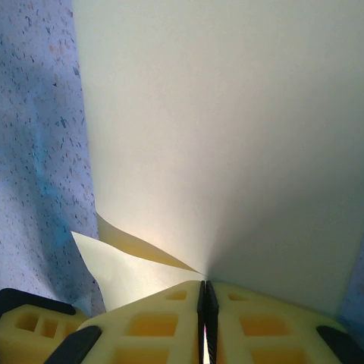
Input: How close are the fingertips to the paper sheet @ (248,136), distance-wise?
Output: Approx. 5.2 cm
